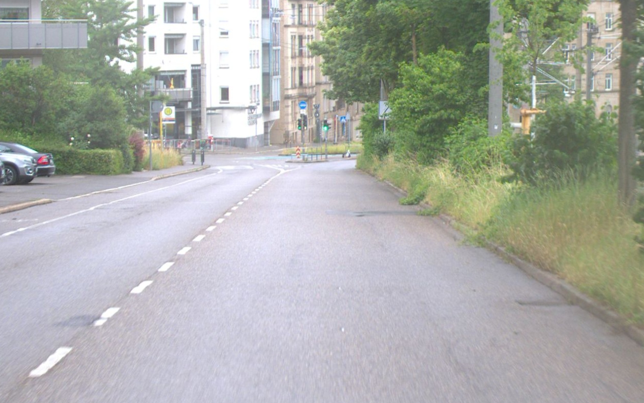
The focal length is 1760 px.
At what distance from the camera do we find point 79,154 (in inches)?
2883

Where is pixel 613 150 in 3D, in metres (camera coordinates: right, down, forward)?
(3.97, -0.69, 23.94)

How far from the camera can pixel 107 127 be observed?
74.3 m

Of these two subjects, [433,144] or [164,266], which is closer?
[164,266]

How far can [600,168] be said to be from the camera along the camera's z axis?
2401 centimetres

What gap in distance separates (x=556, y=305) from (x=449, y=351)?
12.3 ft

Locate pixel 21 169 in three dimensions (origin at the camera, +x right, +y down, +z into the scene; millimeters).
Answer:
(-8624, -919, 50495)

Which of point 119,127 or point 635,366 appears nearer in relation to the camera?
point 635,366

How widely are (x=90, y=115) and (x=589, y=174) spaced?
52350 mm

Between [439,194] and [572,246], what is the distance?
22536 mm

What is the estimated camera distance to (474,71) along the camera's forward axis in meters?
39.9

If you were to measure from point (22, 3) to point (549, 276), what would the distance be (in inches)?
2452

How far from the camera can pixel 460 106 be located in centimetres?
4489

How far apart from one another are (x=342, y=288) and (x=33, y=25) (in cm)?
6143

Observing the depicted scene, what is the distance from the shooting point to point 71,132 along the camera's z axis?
244ft

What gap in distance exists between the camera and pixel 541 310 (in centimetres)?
1584

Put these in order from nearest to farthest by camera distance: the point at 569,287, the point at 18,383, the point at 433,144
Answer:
the point at 18,383, the point at 569,287, the point at 433,144

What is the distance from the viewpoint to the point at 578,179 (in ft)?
79.0

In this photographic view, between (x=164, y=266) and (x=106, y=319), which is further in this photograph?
(x=164, y=266)

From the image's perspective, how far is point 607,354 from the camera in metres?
12.6

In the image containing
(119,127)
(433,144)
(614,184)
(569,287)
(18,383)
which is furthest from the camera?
(119,127)

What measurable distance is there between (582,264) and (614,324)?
3633 millimetres

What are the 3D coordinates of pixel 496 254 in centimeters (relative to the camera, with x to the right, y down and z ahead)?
(231, 69, 2320)
